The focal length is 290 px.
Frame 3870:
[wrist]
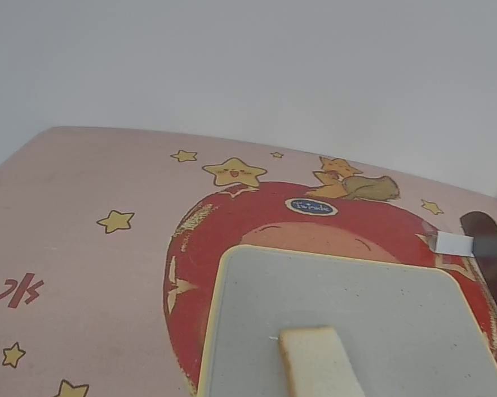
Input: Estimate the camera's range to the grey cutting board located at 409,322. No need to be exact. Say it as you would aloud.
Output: nine inches
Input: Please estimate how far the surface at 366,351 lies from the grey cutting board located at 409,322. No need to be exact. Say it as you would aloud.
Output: two inches
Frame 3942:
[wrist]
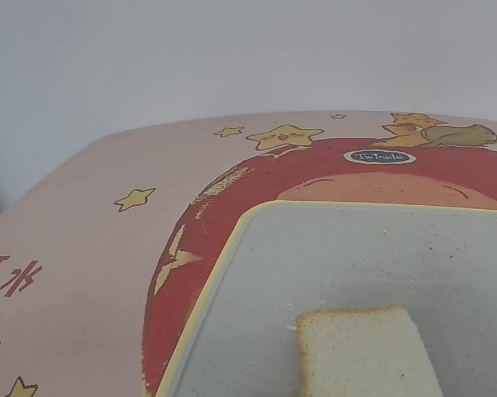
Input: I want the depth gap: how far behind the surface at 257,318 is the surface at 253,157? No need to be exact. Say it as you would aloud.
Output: seven inches
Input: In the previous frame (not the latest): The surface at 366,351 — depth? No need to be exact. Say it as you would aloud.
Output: eight inches
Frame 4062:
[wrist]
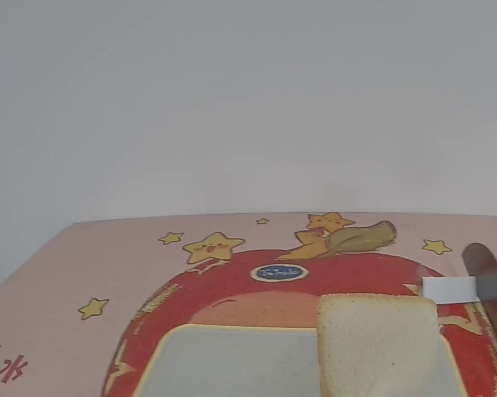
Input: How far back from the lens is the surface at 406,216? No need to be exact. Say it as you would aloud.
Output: seventeen inches
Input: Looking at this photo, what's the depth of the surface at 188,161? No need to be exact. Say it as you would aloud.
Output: twenty inches
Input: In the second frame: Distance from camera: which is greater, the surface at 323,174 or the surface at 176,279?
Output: the surface at 323,174
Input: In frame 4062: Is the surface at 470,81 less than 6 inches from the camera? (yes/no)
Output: no
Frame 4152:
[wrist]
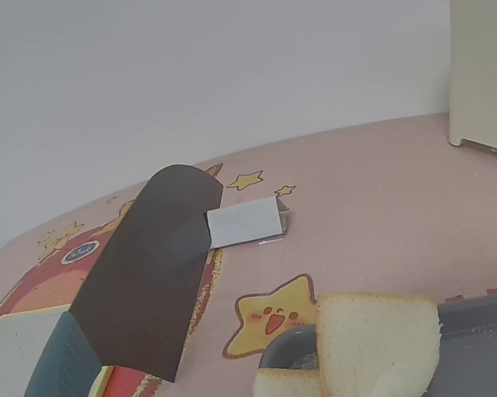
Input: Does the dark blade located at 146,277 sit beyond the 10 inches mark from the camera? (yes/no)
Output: no
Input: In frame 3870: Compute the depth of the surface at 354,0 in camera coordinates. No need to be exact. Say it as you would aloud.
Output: fifteen inches
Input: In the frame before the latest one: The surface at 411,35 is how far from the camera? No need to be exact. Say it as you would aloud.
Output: fourteen inches
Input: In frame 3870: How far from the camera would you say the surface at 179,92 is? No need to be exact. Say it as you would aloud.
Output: nineteen inches
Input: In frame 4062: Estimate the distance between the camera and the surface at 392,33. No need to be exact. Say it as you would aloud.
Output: fourteen inches
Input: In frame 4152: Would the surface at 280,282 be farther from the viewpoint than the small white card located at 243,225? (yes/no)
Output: no
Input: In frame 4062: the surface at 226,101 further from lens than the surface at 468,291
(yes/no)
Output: yes
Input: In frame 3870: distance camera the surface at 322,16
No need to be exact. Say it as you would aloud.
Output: sixteen inches
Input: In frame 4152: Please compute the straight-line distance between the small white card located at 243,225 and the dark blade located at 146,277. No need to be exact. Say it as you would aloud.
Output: three inches
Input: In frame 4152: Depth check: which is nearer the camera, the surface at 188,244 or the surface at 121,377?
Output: the surface at 121,377
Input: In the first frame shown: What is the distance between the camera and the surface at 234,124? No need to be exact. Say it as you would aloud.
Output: twenty inches
